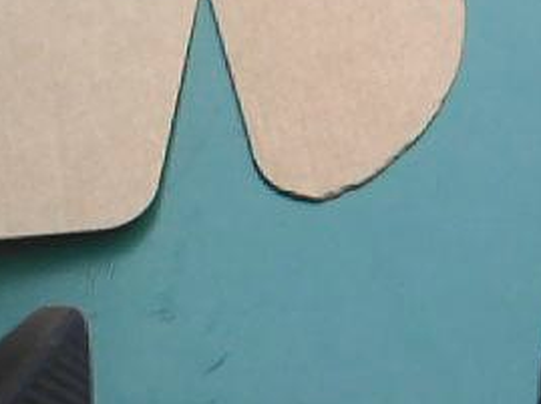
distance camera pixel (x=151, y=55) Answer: 33.5 centimeters
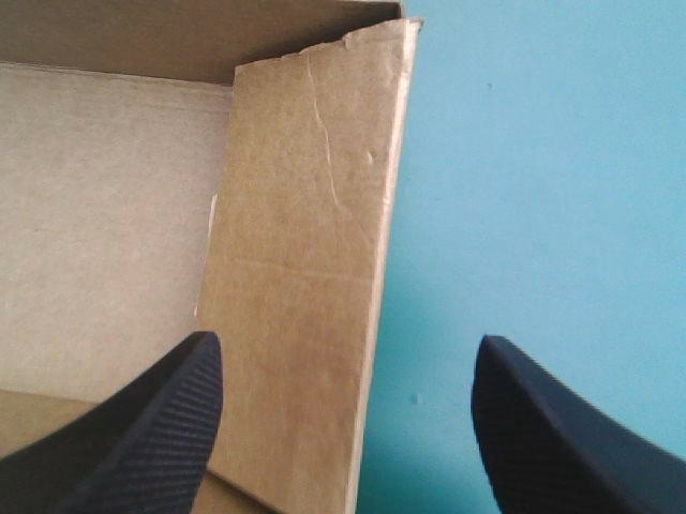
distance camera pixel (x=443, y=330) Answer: 27.6 centimeters
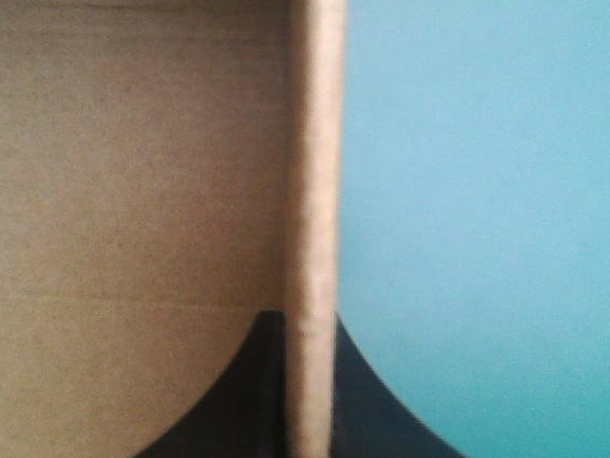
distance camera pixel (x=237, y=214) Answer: 14.6 centimeters
